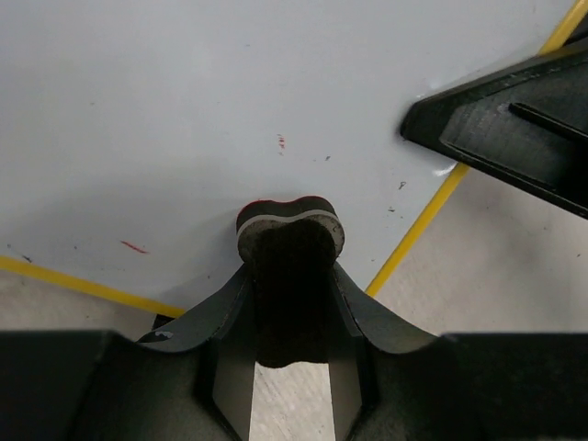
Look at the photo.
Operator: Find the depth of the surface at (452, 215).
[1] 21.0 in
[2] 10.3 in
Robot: 2
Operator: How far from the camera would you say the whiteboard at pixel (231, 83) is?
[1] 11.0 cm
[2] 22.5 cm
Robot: 1
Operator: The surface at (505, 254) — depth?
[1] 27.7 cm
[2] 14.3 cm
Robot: 1
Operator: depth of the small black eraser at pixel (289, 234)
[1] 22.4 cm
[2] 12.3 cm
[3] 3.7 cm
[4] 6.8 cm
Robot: 2
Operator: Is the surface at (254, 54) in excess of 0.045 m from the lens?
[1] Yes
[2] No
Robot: 1
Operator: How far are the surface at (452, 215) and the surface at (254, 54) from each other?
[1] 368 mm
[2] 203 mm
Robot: 2
